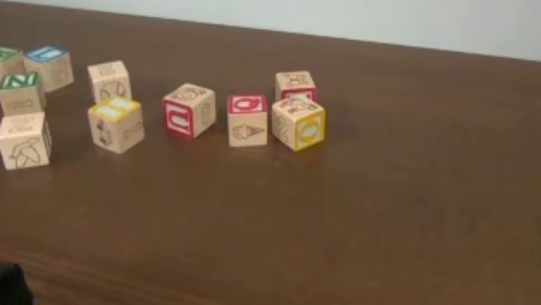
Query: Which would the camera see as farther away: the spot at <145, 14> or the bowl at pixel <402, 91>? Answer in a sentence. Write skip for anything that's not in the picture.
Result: skip
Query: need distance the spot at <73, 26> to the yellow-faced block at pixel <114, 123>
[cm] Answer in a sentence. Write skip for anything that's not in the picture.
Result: The actual distance between the spot at <73, 26> and the yellow-faced block at pixel <114, 123> is close to 28.5 cm.
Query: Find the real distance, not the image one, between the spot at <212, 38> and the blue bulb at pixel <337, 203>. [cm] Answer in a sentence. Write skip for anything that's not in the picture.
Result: skip
